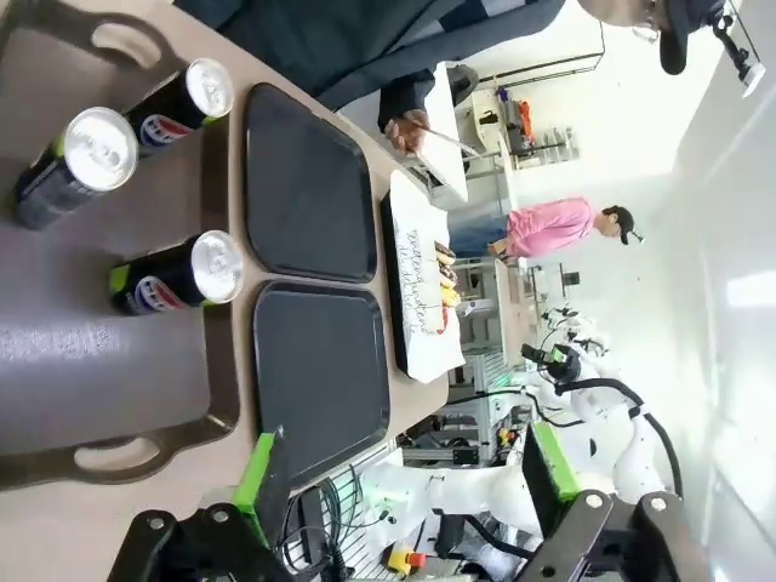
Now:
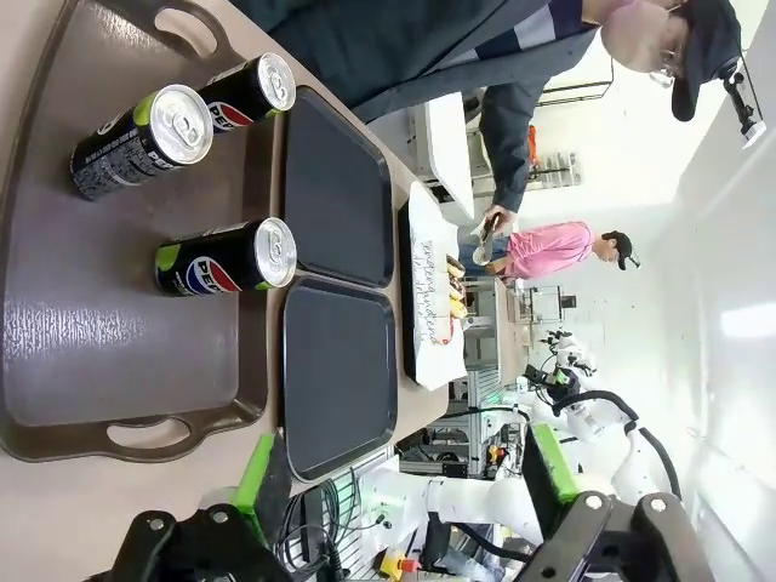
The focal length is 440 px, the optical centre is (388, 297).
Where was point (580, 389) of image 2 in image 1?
[580, 367]
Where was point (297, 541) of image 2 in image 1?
[297, 543]
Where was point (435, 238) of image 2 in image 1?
[421, 226]
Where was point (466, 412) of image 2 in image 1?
[473, 397]
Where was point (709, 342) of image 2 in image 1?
[717, 312]
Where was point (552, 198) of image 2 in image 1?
[550, 174]
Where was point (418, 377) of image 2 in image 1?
[411, 371]
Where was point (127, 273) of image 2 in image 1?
[82, 297]
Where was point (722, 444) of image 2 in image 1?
[735, 414]
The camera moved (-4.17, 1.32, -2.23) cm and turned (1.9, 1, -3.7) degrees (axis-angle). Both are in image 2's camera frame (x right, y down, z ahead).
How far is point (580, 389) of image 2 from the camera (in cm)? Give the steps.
Same point in image 1: (580, 367)
Lens distortion: too large to triangulate
Depth ≈ 101.9 cm
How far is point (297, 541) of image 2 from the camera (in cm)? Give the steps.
Same point in image 1: (297, 543)
Lens distortion: too large to triangulate
Depth ≈ 69.9 cm
